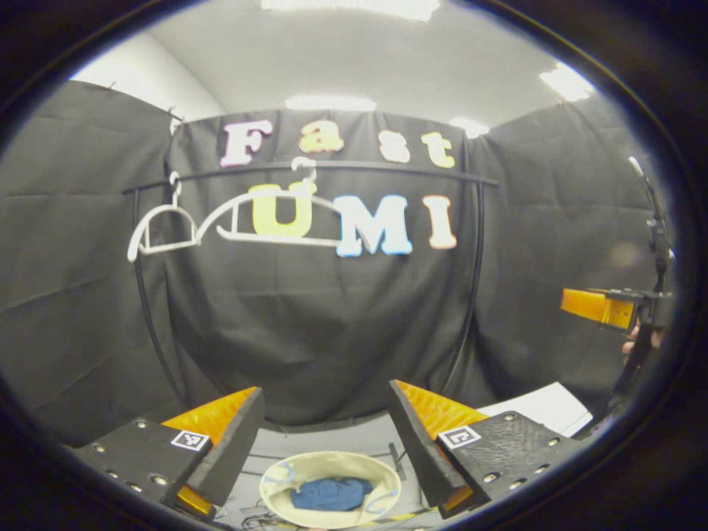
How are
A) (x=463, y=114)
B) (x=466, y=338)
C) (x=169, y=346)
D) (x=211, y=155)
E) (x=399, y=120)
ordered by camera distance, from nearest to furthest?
(x=169, y=346) → (x=211, y=155) → (x=399, y=120) → (x=466, y=338) → (x=463, y=114)

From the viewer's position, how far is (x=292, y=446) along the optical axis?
829 millimetres

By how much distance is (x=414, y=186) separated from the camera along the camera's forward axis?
116.3 centimetres

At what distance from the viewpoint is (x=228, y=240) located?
1.000 m

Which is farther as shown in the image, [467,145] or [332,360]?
[467,145]

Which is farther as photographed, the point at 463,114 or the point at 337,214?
the point at 463,114

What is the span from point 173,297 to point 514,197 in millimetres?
1827

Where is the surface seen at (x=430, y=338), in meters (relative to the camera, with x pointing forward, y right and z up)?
(1.270, 0.459, -0.473)

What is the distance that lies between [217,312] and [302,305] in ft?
1.385

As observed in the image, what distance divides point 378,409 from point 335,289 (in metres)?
0.908

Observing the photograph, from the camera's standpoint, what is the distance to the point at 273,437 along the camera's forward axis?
87.0 cm

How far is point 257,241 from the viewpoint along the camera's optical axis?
1.032m

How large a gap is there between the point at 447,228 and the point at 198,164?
1.418 m

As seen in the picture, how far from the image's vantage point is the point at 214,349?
975 millimetres

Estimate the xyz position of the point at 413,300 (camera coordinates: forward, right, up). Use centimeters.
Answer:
(115.8, 30.5, -19.8)

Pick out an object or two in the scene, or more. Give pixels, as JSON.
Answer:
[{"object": "black rail", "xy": [318, 169]}, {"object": "round cream laundry hamper", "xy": [278, 478]}, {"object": "blue clothes", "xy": [330, 493]}, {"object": "white cabinet", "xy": [539, 408]}]

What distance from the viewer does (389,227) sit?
112.2cm

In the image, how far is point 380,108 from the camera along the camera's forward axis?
2.497 meters
